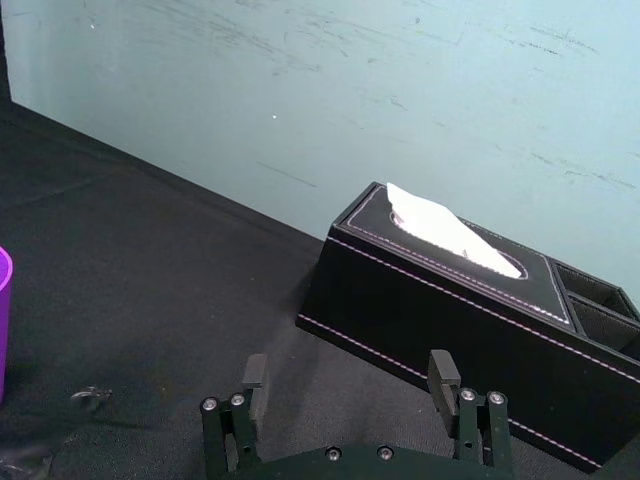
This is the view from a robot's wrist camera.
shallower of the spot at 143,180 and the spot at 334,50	The spot at 143,180
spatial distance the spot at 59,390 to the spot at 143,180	0.277m
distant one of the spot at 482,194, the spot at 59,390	The spot at 482,194
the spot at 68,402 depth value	0.208m
